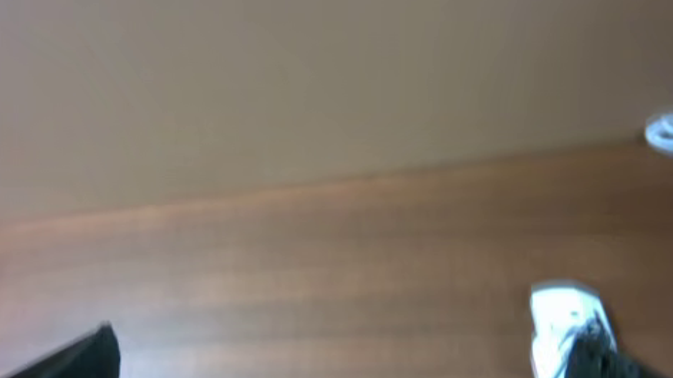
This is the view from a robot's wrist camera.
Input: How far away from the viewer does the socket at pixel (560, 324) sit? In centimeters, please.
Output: Roughly 44.5cm.
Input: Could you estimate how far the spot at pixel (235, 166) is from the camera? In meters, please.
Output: The spot at pixel (235, 166) sits about 0.649m away.
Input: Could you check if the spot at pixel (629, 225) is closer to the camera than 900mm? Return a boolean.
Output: True
